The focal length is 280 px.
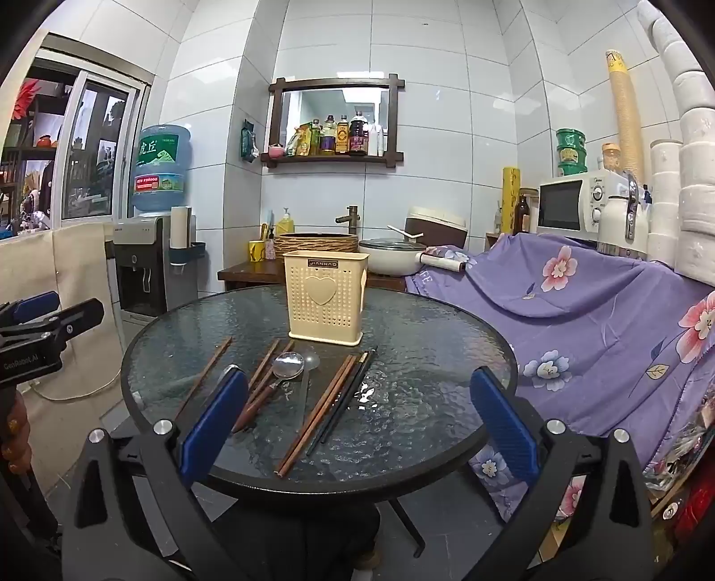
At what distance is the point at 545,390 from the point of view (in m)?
0.55

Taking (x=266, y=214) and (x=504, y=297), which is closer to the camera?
(x=504, y=297)

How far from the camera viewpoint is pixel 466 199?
140.5 cm

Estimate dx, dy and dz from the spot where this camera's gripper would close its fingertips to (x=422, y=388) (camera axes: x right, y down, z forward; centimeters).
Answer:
(9.2, 10.5, 23.6)

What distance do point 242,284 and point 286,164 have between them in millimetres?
764

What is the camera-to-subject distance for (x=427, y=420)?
29.4 cm

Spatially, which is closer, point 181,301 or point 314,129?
point 181,301

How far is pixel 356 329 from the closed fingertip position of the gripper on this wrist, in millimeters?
362

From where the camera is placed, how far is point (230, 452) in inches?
8.75

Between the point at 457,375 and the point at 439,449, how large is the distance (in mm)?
169

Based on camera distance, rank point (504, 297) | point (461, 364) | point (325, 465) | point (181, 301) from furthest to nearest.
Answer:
point (181, 301) > point (504, 297) > point (461, 364) > point (325, 465)

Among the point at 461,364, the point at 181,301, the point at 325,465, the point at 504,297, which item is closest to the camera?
the point at 325,465

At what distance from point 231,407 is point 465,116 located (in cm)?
172.5

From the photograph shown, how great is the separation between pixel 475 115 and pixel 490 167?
333 millimetres

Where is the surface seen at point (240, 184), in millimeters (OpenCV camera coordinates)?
(-584, -522, 1224)

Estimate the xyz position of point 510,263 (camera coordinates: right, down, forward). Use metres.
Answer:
(0.639, -0.104, 1.016)

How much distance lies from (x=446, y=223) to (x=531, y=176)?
23.76 inches

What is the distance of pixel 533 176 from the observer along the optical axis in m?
1.15

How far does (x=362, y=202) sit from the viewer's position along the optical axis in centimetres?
145.8

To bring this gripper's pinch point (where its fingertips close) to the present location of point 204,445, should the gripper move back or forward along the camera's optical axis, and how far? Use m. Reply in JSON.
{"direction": "back", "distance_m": 0.060}

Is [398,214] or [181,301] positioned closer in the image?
[181,301]

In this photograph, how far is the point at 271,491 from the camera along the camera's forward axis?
18.1 cm

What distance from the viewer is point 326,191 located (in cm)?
145.5

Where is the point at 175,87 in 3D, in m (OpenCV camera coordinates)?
(-1.002, -1.112, 0.955)

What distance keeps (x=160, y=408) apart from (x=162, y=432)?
29.6 centimetres

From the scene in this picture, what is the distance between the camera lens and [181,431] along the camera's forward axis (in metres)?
0.07

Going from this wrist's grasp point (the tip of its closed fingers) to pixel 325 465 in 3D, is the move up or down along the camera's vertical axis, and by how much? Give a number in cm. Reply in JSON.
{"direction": "down", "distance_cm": 13.4}
